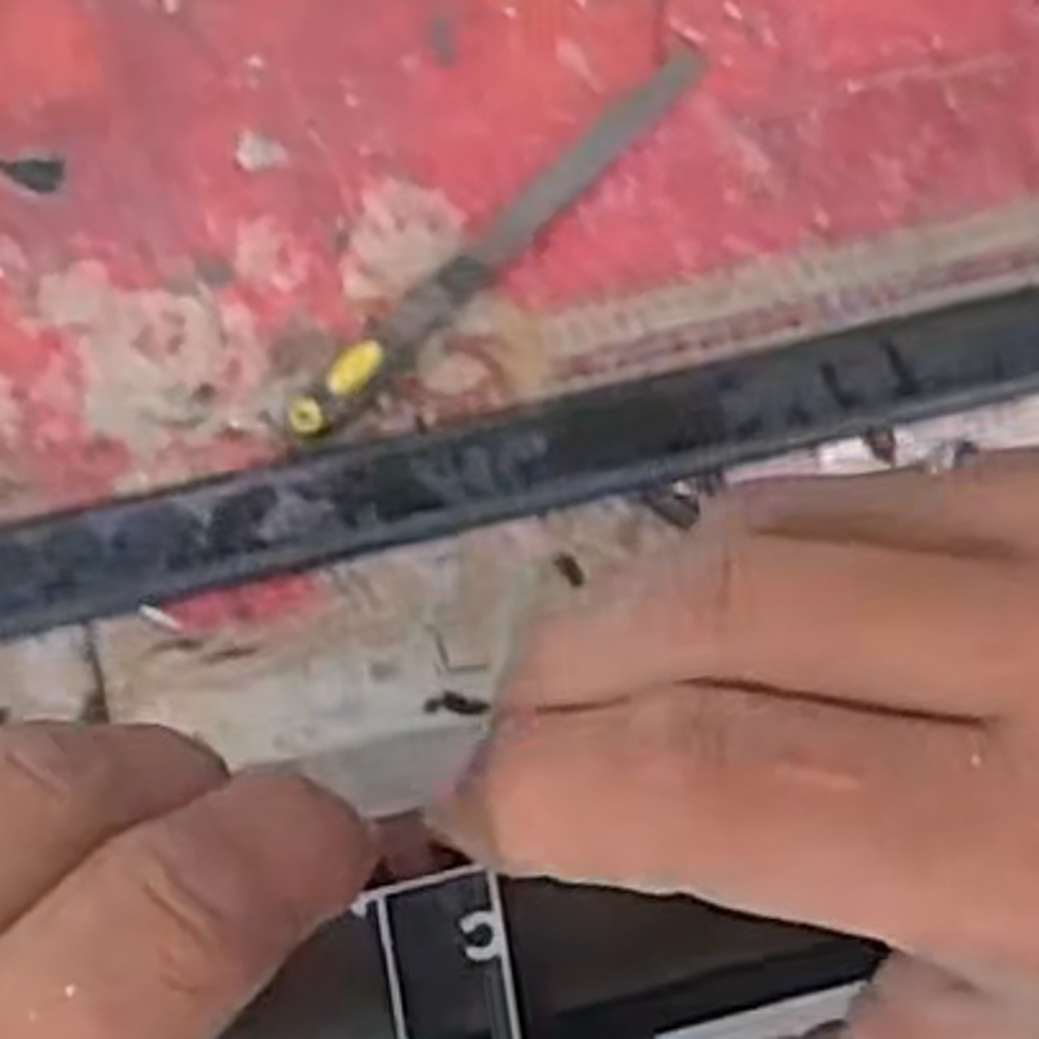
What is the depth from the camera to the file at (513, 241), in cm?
66.2
